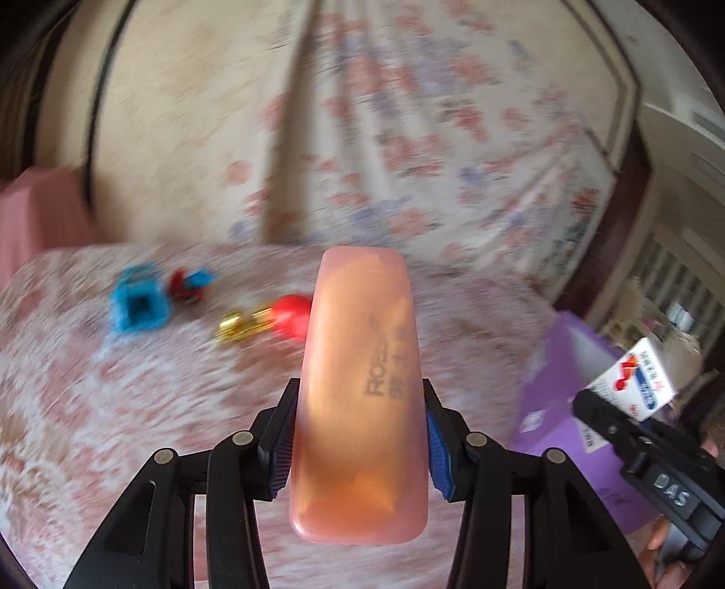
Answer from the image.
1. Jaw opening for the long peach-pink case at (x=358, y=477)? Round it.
5 cm
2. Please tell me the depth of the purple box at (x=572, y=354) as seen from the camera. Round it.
27 cm
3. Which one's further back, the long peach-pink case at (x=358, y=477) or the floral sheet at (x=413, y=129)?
the floral sheet
